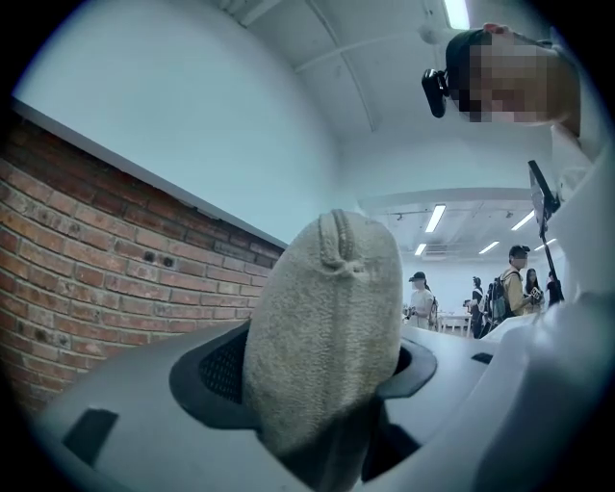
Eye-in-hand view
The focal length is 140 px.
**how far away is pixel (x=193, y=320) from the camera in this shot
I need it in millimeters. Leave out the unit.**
462

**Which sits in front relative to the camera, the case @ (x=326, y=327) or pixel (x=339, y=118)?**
case @ (x=326, y=327)

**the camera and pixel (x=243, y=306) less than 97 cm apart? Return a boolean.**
True

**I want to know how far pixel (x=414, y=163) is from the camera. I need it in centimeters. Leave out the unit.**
120.7

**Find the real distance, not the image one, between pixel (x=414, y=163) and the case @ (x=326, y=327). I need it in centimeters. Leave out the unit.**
183.1

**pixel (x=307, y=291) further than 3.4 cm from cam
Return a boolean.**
True

